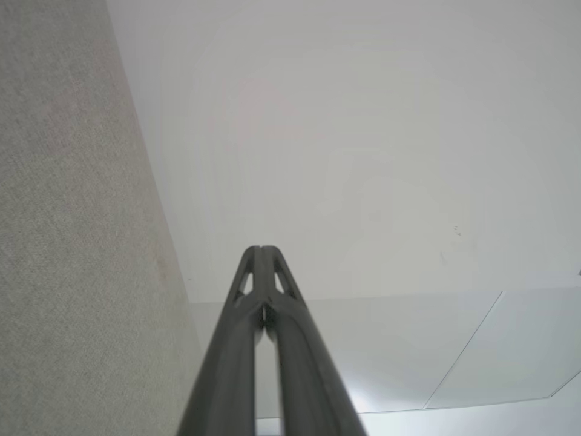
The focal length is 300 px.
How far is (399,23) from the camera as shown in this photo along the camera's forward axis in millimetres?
436

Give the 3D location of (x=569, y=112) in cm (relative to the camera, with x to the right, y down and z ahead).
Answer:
(47.2, -17.8, 52.2)

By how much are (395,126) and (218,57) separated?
30.6 centimetres

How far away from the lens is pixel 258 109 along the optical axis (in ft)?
1.556

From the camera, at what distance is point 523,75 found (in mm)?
483

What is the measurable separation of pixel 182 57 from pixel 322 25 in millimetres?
213

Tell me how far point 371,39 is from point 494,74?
8.11 inches

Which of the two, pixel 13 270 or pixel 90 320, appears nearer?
pixel 13 270

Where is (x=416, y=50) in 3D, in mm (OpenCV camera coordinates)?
(188, -253, 454)

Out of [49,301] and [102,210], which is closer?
[49,301]

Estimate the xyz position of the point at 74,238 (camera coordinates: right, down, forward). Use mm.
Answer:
(-162, 15, 208)

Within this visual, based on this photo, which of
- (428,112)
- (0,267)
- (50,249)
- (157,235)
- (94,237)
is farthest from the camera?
(428,112)

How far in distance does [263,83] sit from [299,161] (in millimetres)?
147

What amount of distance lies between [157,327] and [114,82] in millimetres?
297

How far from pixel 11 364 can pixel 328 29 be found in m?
0.501

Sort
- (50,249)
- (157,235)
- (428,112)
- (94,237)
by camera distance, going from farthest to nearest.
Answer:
(428,112), (157,235), (94,237), (50,249)

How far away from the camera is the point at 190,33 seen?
41.5 centimetres

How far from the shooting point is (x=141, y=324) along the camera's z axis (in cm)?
32.4

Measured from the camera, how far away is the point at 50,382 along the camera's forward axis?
18.3 cm

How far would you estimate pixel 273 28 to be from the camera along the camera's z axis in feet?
1.374

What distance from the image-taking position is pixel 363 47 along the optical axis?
447 millimetres

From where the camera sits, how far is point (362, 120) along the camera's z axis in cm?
50.5
